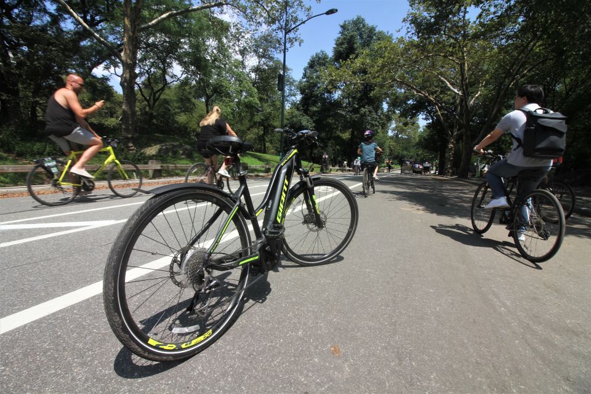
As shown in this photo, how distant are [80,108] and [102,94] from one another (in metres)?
23.3

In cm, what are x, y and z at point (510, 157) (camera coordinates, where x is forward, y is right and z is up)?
(355, 283, 52)

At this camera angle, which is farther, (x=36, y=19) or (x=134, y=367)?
(x=36, y=19)

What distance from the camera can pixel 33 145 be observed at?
12250 millimetres

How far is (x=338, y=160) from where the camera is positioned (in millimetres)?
45406

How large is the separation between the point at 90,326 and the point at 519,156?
4692 millimetres

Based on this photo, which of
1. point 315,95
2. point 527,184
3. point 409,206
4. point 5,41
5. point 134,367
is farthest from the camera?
point 315,95

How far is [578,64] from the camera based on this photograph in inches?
431

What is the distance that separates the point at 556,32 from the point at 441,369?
11.4 metres

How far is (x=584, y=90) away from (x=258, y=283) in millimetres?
22719

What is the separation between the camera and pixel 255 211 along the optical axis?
2.14m

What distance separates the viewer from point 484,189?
4352 mm

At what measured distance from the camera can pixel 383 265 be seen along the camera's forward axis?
2.95 meters

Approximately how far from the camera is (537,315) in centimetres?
210

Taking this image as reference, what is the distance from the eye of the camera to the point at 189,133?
137 feet

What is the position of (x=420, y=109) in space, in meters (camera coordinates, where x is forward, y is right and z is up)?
(30.25, 14.00, 9.85)

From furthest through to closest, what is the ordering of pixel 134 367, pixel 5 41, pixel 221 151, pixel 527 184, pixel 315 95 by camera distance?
pixel 315 95 > pixel 5 41 > pixel 527 184 > pixel 221 151 > pixel 134 367

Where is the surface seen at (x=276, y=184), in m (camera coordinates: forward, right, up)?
(2.37, -0.17, 0.11)

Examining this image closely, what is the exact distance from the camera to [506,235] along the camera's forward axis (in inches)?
171

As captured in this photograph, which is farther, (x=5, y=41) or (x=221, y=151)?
(x=5, y=41)

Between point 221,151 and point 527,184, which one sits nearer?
point 221,151

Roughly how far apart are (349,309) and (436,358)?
0.64m

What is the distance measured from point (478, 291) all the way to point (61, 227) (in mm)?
5080
